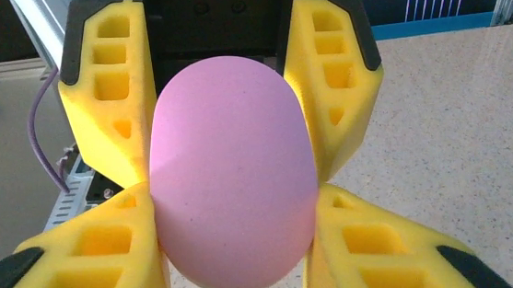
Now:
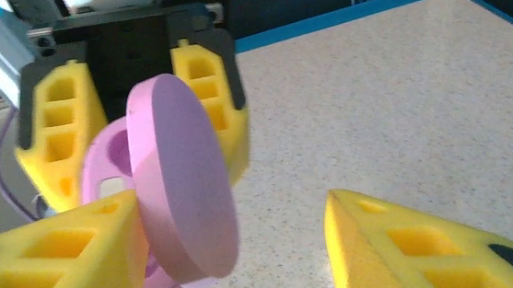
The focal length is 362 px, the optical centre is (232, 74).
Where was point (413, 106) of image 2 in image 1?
[460, 137]
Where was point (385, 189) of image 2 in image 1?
[420, 218]
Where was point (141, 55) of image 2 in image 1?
moved
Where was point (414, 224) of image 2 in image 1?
on the gripper
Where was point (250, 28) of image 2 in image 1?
hidden
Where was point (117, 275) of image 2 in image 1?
on the gripper
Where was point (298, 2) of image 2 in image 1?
hidden
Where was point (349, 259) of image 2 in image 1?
on the gripper
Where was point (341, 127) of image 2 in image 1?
[379, 145]
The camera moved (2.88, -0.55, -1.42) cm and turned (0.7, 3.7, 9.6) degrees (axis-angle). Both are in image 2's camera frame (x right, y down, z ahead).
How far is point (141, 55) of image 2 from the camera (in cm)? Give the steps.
In image 1: it moved, so can't triangulate
Depth by eye ≈ 17.1 cm
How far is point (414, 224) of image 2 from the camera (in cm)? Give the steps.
In image 1: it moves with the camera, so can't triangulate
Depth by eye ≈ 7.0 cm
